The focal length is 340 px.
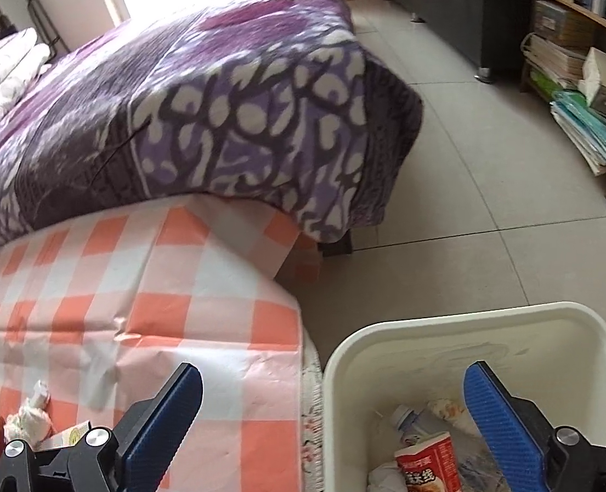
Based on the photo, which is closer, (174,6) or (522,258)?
(522,258)

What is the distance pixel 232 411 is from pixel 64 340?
197mm

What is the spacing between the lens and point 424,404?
366 millimetres

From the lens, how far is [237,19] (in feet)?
1.53

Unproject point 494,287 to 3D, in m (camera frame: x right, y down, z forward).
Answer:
(0.309, 0.063, 0.482)

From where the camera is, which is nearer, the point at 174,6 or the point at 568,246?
the point at 568,246

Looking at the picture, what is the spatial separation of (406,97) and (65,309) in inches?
17.57

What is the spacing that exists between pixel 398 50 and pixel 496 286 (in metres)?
1.01

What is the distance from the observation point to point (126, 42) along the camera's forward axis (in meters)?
0.71

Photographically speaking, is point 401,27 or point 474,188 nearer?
point 474,188

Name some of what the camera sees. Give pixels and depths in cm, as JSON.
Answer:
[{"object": "plastic bottle", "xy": [409, 419], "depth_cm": 36.0}, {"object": "white bin", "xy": [604, 351], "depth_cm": 16.6}, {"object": "purple patterned blanket", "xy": [204, 104], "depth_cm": 33.8}, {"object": "red noodle cup", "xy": [429, 477], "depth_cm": 26.9}]

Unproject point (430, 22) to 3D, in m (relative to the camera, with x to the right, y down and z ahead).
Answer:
(0.479, -0.920, 1.075)

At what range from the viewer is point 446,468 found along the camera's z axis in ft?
0.88

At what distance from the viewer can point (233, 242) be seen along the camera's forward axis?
37.9 centimetres

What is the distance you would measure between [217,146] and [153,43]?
1.319 ft

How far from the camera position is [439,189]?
62.7cm

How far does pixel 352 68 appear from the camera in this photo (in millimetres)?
333

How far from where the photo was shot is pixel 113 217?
365 millimetres
